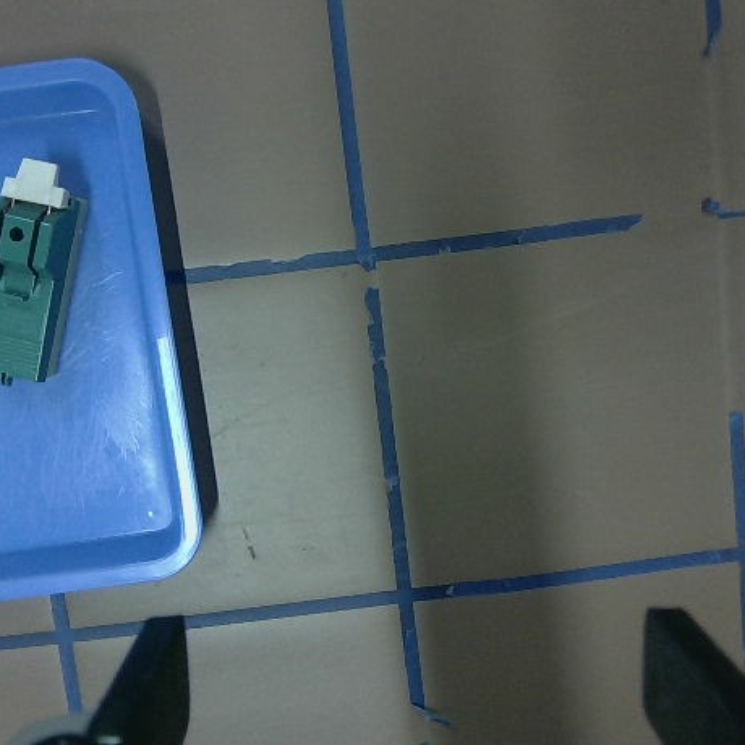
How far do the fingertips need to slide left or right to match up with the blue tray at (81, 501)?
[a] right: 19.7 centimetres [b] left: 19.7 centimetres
b
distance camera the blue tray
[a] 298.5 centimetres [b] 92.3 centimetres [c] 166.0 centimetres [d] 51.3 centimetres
d
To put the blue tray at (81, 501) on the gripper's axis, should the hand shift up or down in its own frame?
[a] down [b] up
a
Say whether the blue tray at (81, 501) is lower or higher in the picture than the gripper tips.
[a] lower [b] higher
b
